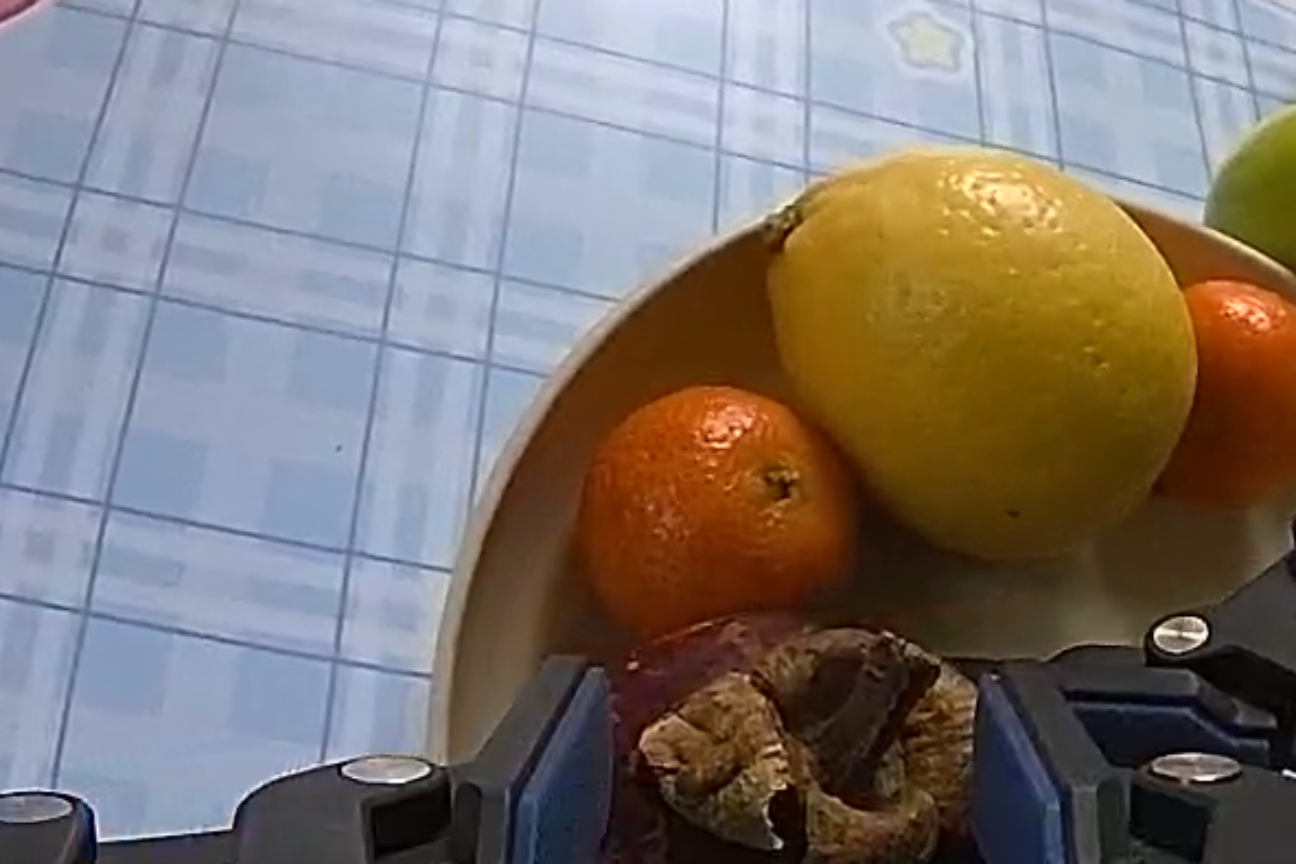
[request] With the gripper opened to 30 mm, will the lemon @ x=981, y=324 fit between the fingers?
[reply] No
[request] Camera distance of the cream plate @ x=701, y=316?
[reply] About 233 mm
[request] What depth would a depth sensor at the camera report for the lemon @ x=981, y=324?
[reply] About 214 mm
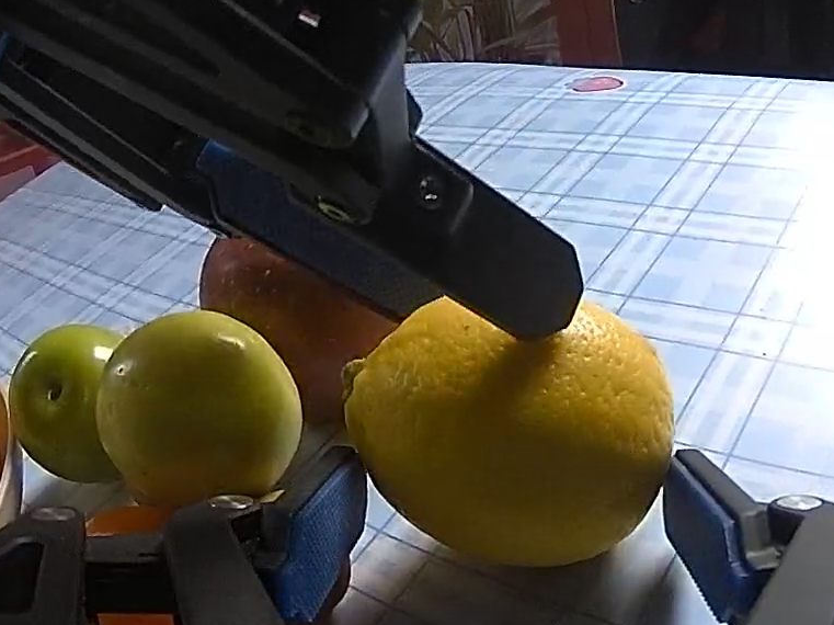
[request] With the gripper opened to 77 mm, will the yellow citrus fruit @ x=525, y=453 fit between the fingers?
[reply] Yes
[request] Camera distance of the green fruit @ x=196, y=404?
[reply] About 160 mm
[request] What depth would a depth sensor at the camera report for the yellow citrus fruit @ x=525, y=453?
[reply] About 126 mm
